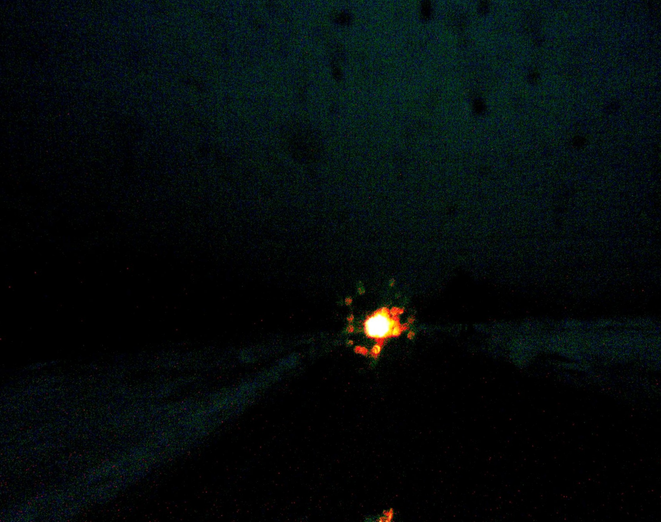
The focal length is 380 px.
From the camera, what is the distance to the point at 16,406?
12925 mm

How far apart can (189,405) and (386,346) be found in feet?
52.9

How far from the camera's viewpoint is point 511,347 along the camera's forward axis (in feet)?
69.1

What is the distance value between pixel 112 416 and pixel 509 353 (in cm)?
1749

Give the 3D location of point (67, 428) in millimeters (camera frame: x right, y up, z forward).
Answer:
(-5936, -3793, 8719)

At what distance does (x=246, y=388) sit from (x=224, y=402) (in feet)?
5.48

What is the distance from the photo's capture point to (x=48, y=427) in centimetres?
888

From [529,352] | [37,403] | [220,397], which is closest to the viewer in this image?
[220,397]

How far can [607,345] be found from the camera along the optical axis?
18.2 metres

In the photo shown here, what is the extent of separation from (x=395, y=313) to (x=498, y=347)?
128ft

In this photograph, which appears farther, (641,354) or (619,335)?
(619,335)

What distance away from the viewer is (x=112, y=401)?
12309mm

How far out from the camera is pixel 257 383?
12.4 metres

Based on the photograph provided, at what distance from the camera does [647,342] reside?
58.7ft

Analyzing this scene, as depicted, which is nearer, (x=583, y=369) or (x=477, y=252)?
(x=583, y=369)

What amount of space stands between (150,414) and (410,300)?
176 ft

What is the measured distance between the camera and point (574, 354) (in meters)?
15.4

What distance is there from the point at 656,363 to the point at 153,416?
51.0 feet

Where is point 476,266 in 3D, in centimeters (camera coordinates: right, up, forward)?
(1133, -36, 2850)

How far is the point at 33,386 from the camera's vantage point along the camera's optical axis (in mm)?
18720

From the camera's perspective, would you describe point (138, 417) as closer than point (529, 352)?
Yes

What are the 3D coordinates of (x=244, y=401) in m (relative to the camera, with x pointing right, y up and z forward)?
(-2.25, -3.65, 9.67)

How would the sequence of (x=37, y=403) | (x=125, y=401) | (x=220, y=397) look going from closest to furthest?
(x=220, y=397) → (x=125, y=401) → (x=37, y=403)
